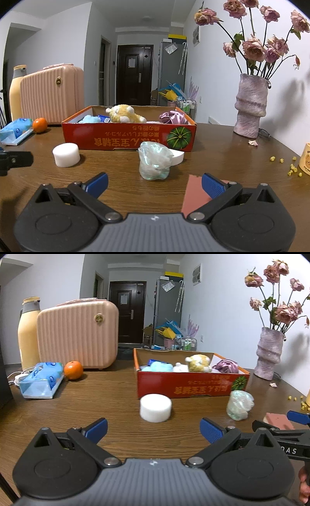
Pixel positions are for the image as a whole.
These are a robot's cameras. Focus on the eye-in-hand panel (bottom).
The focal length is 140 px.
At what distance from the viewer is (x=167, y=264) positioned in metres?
2.763

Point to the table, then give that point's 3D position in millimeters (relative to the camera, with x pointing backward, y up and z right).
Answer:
(97,405), at (-303, -49, -127)

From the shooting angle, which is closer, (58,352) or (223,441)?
(223,441)

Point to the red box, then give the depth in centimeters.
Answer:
(192,388), 34.5 centimeters

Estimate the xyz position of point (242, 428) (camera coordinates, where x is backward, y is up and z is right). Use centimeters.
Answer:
(-25.7, -9.6, 18.8)

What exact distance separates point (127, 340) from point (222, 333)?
3.854m

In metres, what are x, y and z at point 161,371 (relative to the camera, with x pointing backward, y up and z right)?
(-0.346, 0.029, 0.018)

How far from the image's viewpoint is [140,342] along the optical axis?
15.601 feet

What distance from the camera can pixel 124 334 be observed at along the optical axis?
4.579 m

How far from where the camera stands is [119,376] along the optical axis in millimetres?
446

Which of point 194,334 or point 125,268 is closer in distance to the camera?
point 194,334

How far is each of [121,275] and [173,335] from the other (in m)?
3.112

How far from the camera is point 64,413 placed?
260 millimetres

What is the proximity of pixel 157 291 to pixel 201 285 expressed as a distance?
45.73 inches

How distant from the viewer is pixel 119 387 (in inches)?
15.20

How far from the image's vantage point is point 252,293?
77.0cm

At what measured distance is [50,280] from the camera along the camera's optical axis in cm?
171.7

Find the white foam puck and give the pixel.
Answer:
(155, 407)

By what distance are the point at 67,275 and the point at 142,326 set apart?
9.953 feet

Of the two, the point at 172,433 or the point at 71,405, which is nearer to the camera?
the point at 172,433
